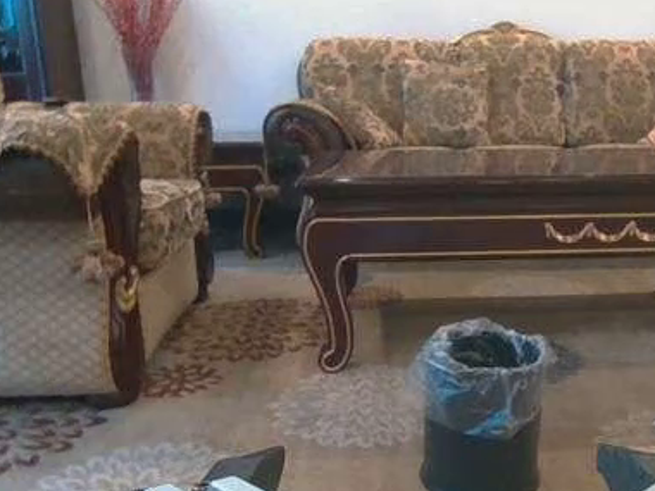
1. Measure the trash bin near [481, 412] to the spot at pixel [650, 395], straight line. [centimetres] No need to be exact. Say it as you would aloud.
sixty-nine centimetres
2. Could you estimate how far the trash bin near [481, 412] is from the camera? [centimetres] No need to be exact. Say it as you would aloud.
one hundred eleven centimetres
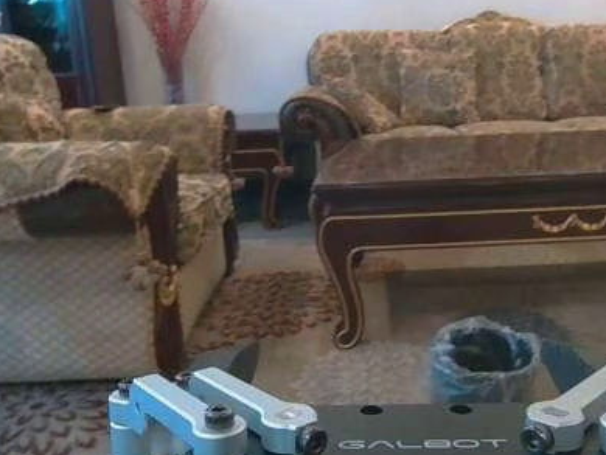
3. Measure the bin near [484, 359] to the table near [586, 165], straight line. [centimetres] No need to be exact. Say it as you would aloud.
seventy-three centimetres
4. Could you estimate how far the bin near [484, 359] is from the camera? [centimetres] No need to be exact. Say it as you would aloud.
one hundred thirty-five centimetres
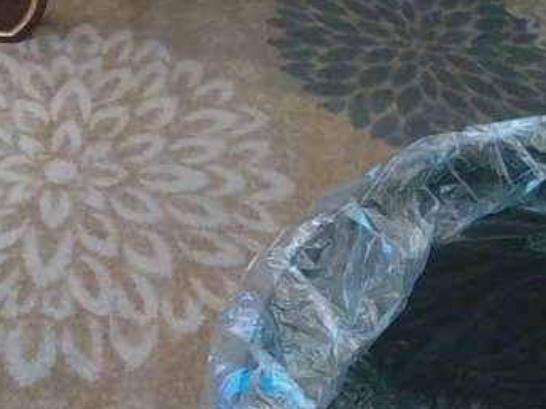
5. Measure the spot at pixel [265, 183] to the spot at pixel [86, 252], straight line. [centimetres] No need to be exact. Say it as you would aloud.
nineteen centimetres
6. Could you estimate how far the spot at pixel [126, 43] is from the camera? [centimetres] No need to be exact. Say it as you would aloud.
seventy-four centimetres
